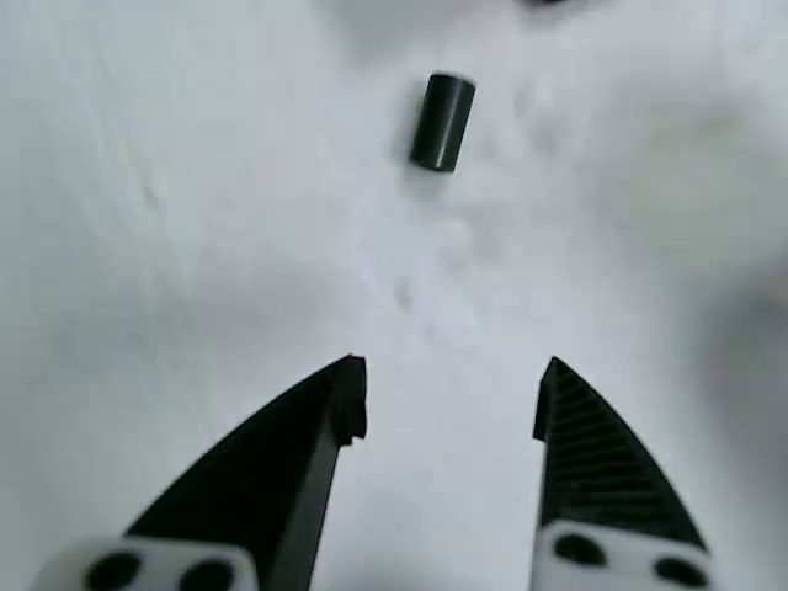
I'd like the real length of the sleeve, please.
1.4 inches.
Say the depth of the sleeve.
8.4 inches.
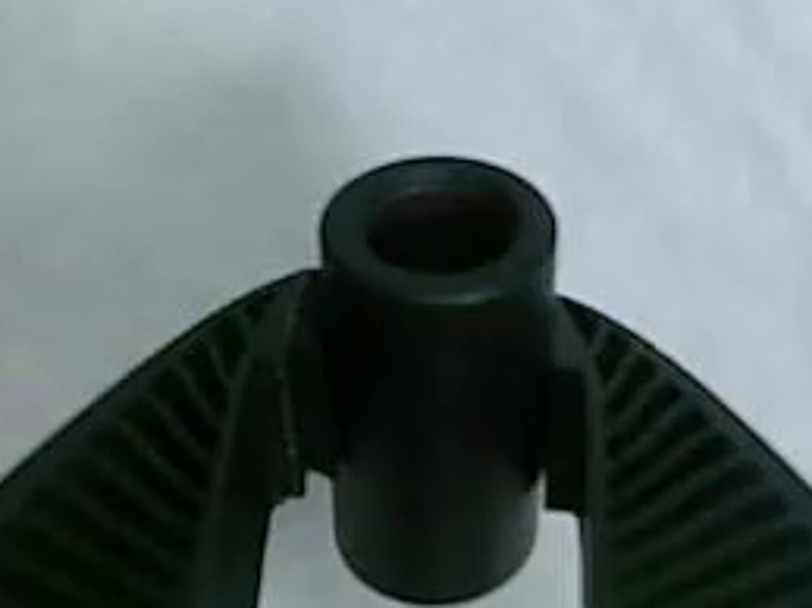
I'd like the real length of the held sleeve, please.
1.7 inches.
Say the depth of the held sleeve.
4.9 inches.
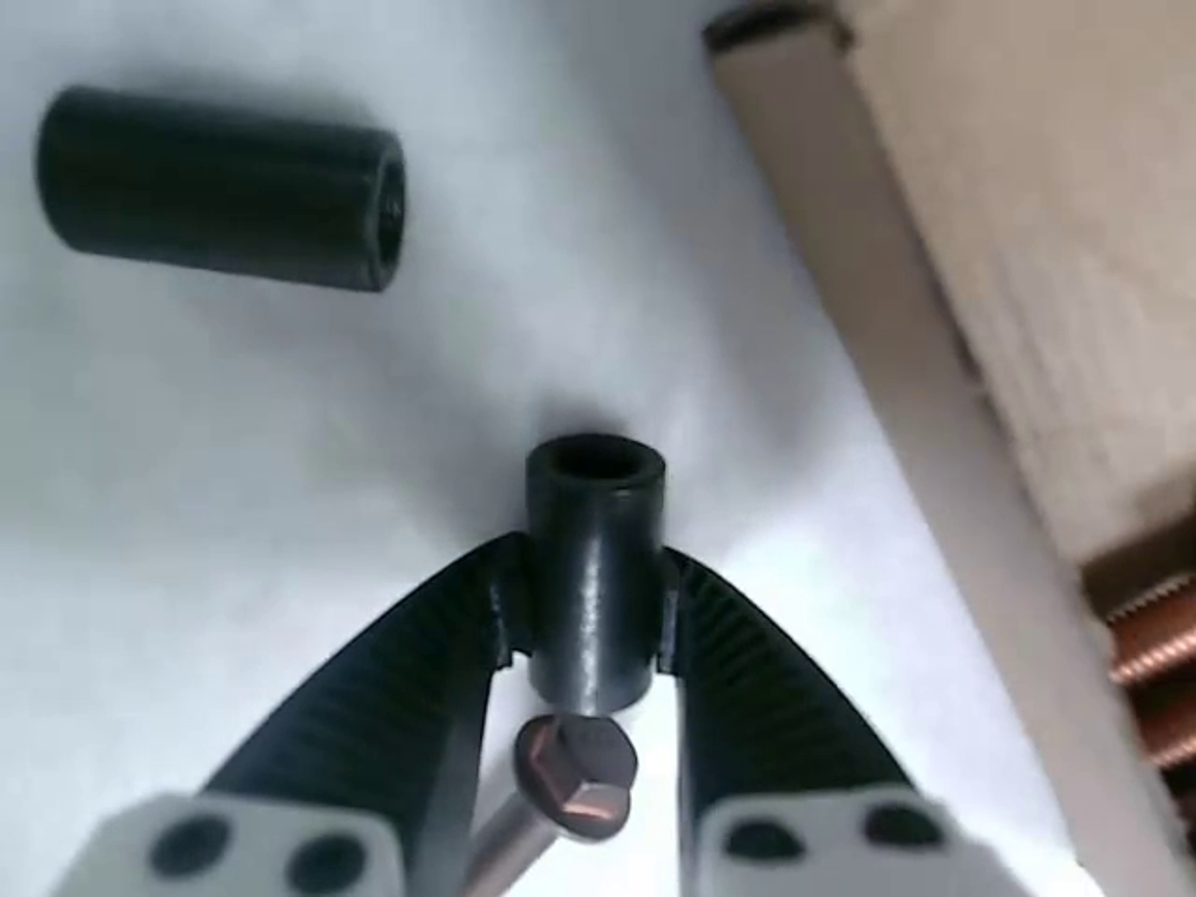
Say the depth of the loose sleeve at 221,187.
3.1 inches.
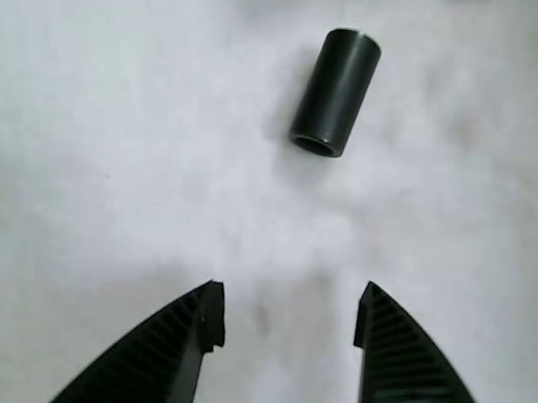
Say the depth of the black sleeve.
5.1 inches.
